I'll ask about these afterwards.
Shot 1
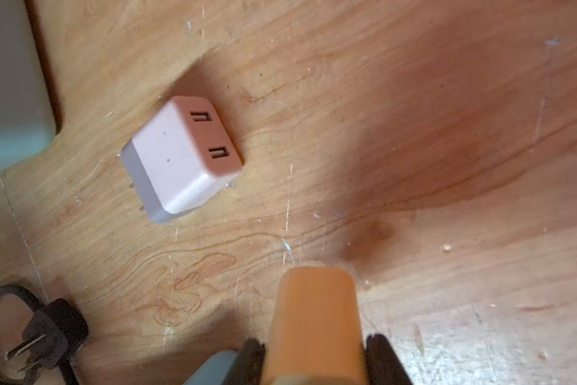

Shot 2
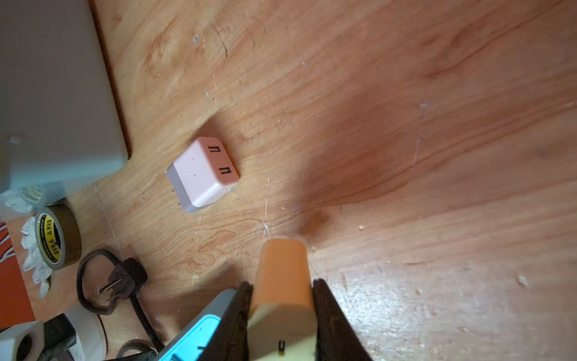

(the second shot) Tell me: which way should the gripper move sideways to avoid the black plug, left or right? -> right
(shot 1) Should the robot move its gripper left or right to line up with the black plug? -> left
